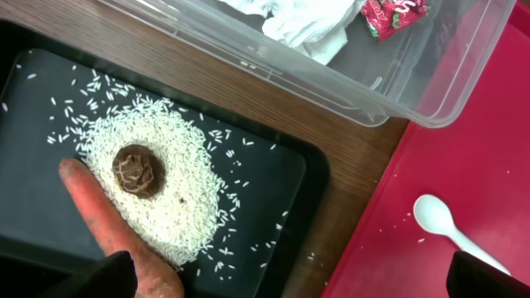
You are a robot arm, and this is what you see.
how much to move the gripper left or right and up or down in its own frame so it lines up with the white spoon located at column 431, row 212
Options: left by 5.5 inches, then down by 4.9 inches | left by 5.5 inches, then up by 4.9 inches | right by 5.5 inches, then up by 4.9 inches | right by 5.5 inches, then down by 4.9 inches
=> right by 5.5 inches, then down by 4.9 inches
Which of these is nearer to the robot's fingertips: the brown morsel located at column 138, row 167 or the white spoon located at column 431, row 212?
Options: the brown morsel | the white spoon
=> the brown morsel
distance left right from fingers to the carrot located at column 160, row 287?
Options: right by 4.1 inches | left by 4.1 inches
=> left by 4.1 inches
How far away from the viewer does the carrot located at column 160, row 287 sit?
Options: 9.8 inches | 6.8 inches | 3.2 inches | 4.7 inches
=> 9.8 inches
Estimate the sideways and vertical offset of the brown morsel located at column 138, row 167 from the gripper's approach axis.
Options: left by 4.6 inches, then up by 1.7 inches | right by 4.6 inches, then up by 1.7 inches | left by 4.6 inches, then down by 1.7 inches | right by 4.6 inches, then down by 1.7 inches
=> left by 4.6 inches, then down by 1.7 inches
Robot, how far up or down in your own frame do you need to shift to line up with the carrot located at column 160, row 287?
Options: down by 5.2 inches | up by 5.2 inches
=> down by 5.2 inches
